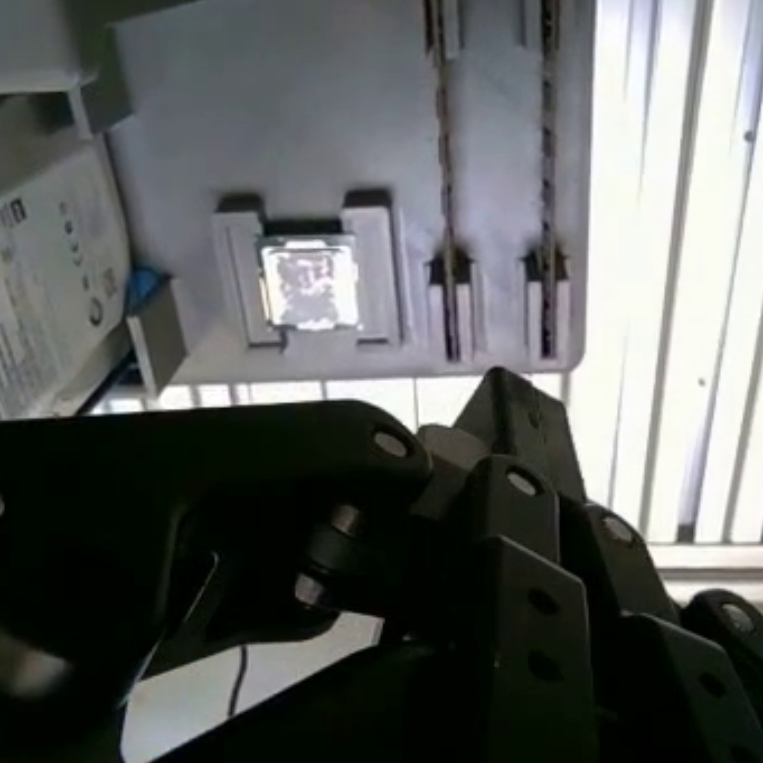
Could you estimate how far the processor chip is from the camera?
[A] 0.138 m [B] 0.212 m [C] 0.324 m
[C] 0.324 m
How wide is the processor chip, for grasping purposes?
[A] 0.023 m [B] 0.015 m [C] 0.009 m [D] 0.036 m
[D] 0.036 m
